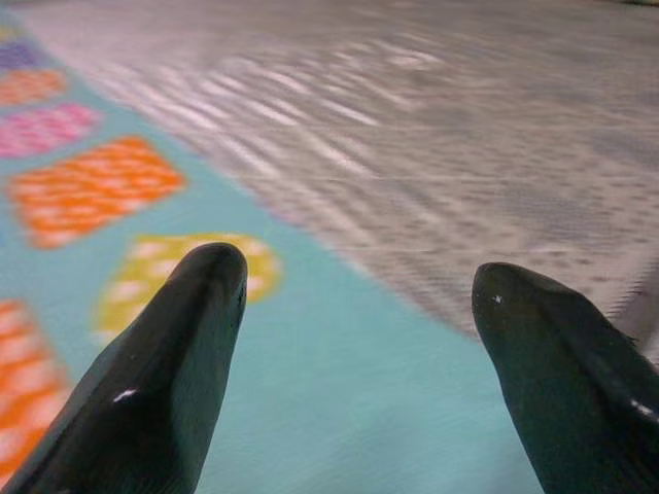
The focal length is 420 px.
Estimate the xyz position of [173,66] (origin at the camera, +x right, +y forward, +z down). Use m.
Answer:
(-0.253, 0.655, -0.284)

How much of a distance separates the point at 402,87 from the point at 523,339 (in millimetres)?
528

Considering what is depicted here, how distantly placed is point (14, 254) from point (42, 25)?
2.622 ft

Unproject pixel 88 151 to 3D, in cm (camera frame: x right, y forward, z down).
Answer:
(-26.2, 44.4, -10.1)

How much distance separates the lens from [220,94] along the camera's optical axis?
1.845ft

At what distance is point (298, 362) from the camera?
0.242 meters

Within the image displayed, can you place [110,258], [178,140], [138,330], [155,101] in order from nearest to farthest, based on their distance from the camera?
[138,330], [110,258], [178,140], [155,101]

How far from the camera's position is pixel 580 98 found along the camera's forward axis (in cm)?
51.2

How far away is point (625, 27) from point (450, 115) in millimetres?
539

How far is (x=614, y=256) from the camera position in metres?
0.309

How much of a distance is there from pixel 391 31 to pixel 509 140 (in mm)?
425

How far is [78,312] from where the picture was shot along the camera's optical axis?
10.96 inches

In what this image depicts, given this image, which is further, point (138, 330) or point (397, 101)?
point (397, 101)

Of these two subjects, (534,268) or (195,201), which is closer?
(534,268)

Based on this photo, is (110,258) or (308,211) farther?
(308,211)

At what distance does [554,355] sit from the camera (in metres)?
0.069

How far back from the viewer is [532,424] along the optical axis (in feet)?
0.254

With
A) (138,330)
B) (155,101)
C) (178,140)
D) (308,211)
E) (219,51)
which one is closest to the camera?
(138,330)

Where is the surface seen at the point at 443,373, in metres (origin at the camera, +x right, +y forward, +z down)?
(0.061, 0.234, 0.071)

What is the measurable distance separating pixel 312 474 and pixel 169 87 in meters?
0.557

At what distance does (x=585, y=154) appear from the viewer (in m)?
0.416

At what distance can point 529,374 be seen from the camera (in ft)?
0.257

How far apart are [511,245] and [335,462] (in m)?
0.211
